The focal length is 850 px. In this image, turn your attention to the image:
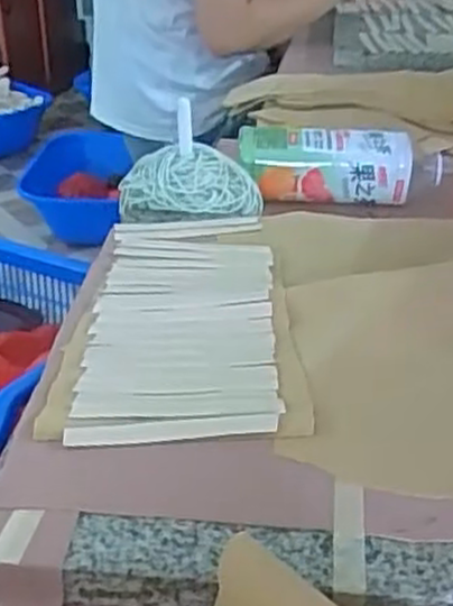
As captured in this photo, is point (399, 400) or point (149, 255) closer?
point (399, 400)

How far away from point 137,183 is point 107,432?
0.988ft

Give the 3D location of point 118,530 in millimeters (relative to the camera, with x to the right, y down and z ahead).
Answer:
(-52, 109, 403)

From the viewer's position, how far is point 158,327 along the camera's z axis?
556mm

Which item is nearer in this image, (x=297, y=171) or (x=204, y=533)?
(x=204, y=533)

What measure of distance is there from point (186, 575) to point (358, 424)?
137 mm

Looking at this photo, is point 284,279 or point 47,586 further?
point 284,279

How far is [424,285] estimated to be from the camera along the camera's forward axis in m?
0.581

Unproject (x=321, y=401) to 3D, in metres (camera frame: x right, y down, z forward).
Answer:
(0.055, 0.057, 0.486)

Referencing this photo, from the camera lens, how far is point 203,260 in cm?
64.0

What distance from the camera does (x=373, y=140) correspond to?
76.6 cm

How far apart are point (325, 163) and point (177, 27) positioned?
2.038 feet

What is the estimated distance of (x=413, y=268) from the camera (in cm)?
59.5

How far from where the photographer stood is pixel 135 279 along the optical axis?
61.3cm

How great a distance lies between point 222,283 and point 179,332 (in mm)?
69

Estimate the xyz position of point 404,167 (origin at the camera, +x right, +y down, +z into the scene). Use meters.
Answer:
(0.162, -0.123, 0.774)

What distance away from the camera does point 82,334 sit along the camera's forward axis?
54.5cm

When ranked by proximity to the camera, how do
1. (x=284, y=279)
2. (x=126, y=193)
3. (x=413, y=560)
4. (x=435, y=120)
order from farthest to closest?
(x=435, y=120), (x=126, y=193), (x=284, y=279), (x=413, y=560)

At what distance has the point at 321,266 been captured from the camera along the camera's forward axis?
1.982ft

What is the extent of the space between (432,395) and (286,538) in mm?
139

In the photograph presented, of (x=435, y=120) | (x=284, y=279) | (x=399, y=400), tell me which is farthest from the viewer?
(x=435, y=120)

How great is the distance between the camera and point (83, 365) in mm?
512

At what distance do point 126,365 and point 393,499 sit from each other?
18.5 centimetres
